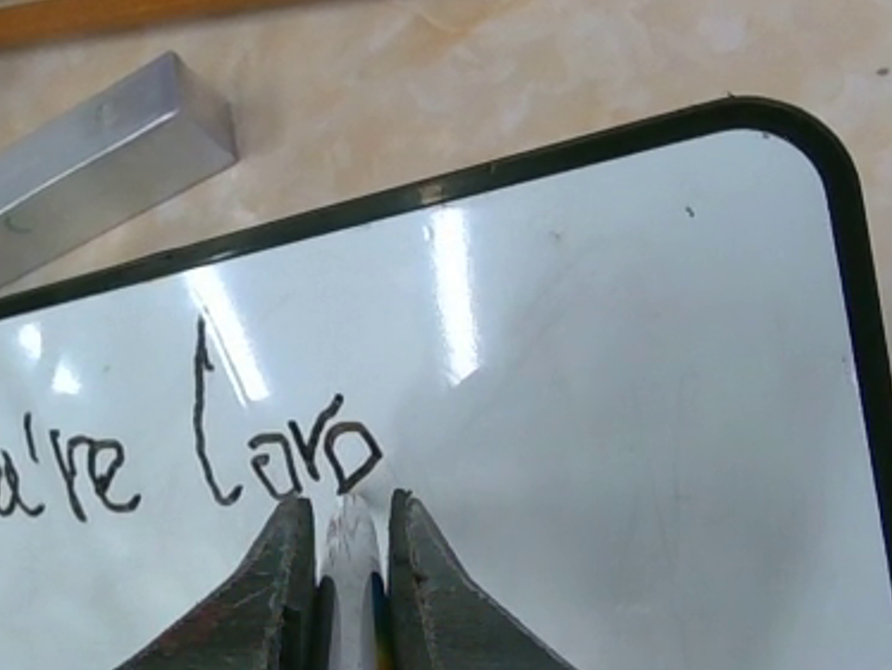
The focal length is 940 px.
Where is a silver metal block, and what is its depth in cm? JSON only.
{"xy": [149, 137], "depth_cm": 40.8}
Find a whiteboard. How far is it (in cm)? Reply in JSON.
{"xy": [592, 356], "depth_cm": 18.8}
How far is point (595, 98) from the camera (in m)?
0.355
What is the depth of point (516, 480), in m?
0.203
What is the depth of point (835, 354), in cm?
17.1
